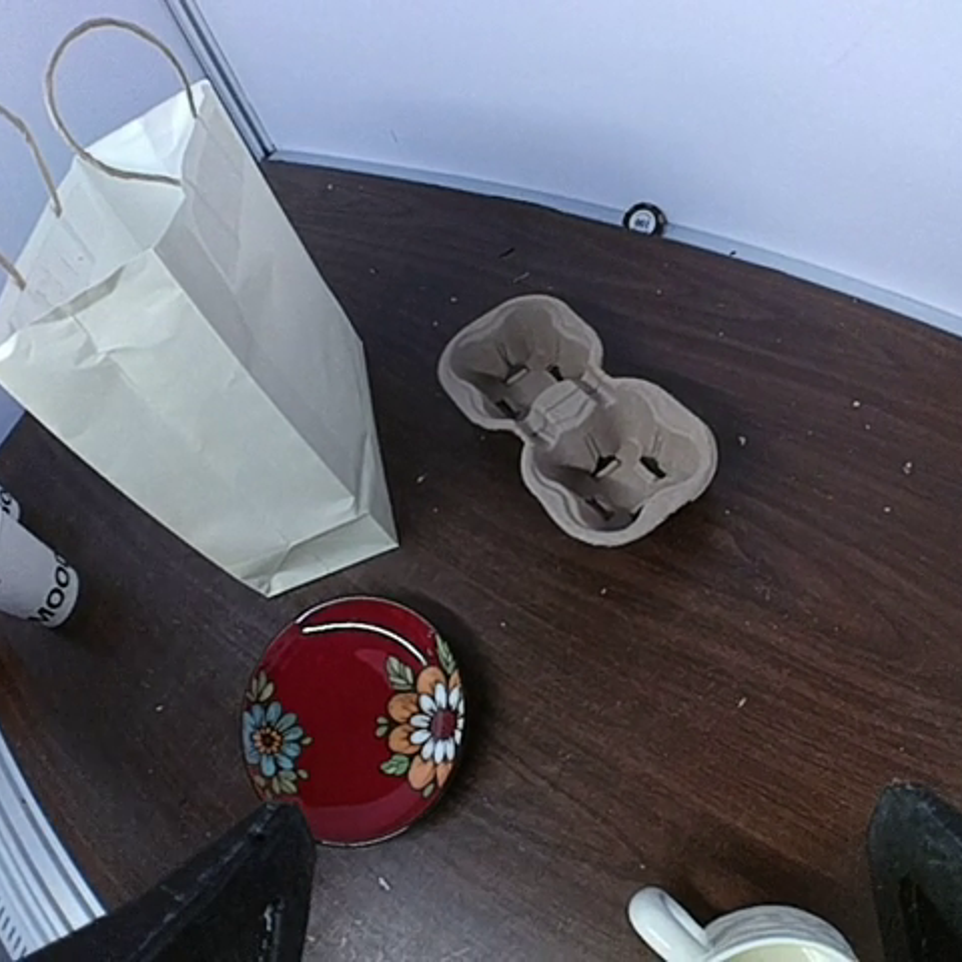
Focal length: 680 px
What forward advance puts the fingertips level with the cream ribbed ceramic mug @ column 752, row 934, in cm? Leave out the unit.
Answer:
7.4
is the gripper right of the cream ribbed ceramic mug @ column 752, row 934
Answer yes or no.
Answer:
No.
